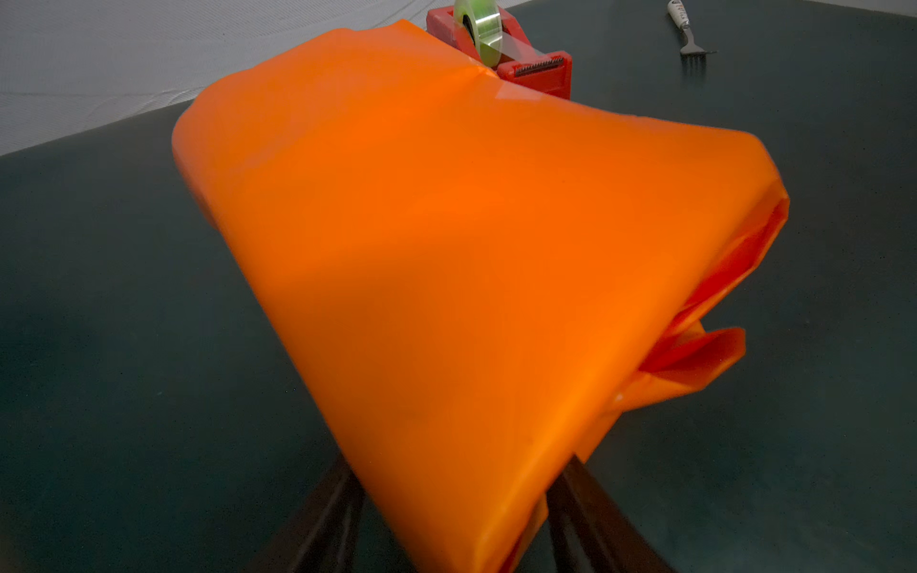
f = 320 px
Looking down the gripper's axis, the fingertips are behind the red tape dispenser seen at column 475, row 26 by 210 mm.
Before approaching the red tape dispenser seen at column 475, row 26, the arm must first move 19 mm right and 134 mm up.
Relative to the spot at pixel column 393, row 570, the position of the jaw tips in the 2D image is higher.
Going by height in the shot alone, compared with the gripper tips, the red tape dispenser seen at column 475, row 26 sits higher.
